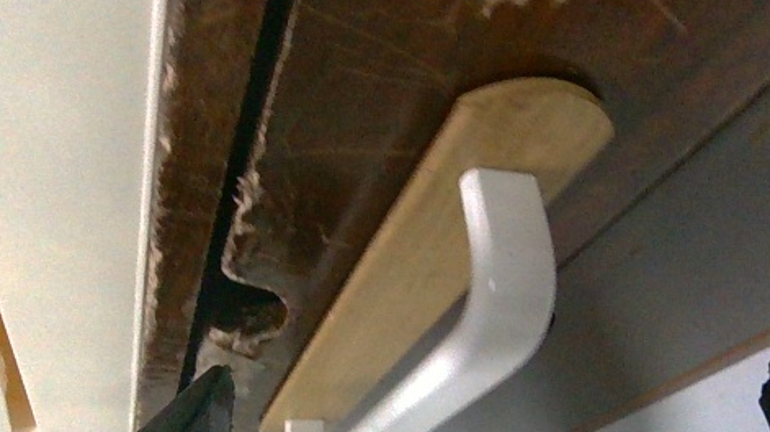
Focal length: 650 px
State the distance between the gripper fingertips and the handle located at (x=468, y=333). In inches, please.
roughly 0.4 in
